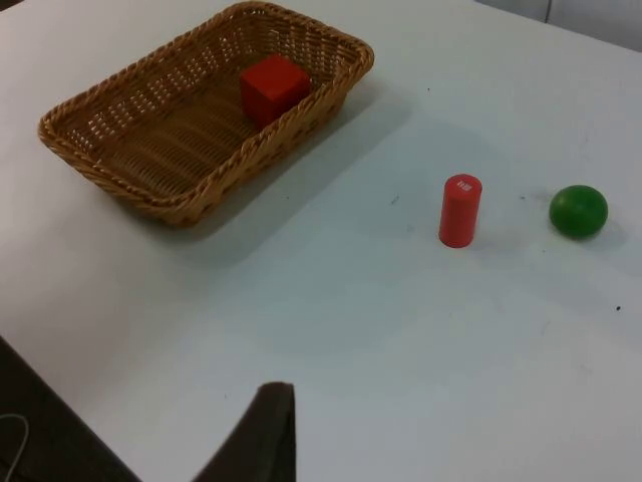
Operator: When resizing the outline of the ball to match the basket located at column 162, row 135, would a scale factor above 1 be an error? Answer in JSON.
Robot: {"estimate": "no"}
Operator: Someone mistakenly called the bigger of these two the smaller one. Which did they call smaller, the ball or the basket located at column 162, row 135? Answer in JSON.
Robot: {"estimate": "the basket"}
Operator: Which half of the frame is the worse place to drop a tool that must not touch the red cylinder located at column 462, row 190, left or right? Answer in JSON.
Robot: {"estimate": "right"}
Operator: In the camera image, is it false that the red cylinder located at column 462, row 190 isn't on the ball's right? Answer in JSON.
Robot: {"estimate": "no"}
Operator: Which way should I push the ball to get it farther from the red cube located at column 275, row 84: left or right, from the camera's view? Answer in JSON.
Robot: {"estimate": "right"}
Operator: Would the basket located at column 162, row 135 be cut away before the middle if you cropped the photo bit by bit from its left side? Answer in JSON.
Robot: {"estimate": "yes"}
